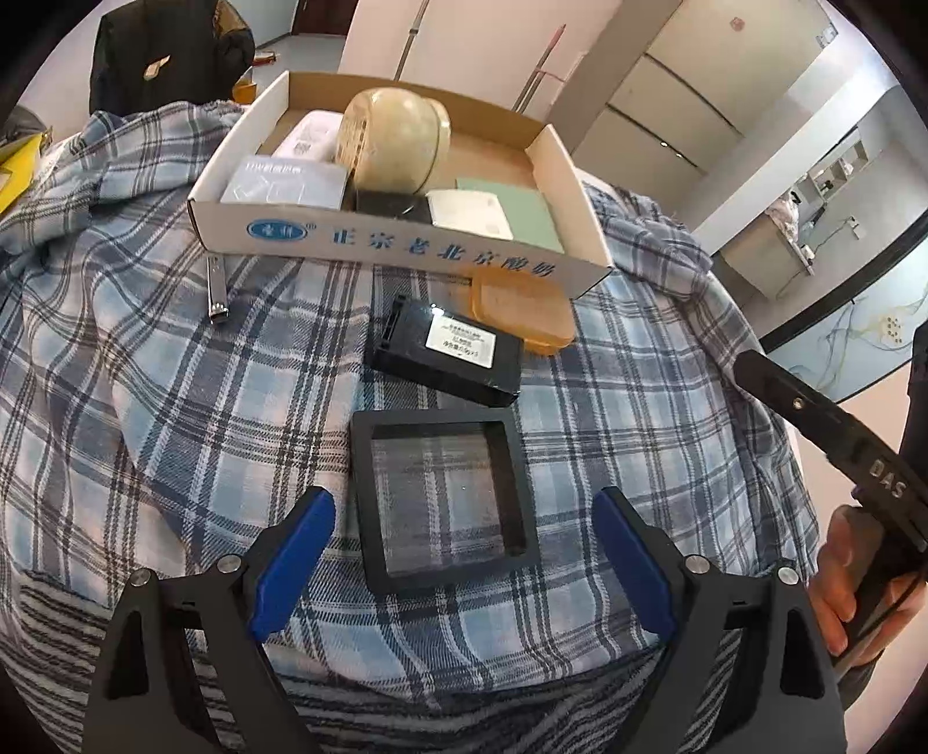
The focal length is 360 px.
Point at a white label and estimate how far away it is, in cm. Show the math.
Position in the image: (456, 339)
Endpoints: (429, 328), (493, 350)
Apparent span = √((493 - 429)² + (350 - 328)²) = 68 px
True span ≈ 3.1 cm
Distance = focal length · true span / apparent span = 360 · 3.1 / 68 = 16.4 cm
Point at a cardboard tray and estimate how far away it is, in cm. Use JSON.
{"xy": [500, 145], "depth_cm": 27.4}
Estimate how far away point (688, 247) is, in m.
0.300
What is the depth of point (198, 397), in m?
0.123
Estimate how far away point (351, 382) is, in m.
0.148
